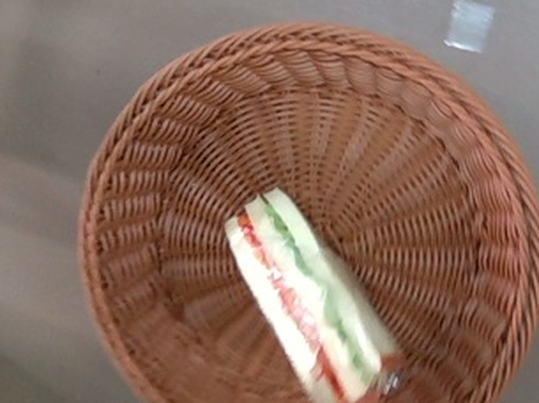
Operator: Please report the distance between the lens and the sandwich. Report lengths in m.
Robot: 0.396 metres
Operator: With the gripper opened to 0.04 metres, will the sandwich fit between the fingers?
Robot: Nope
